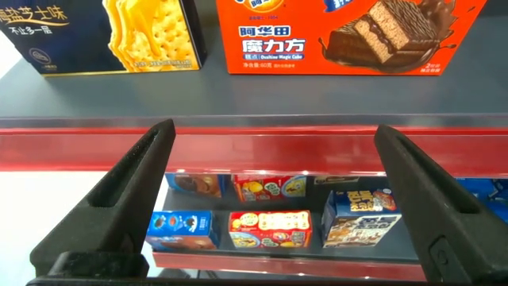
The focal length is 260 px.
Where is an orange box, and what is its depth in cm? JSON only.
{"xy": [290, 36], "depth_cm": 20.5}
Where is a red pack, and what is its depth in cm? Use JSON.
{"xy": [259, 229], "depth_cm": 46.8}
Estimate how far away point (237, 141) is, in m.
0.20
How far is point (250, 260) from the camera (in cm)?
50.8
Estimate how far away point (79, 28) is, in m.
0.20
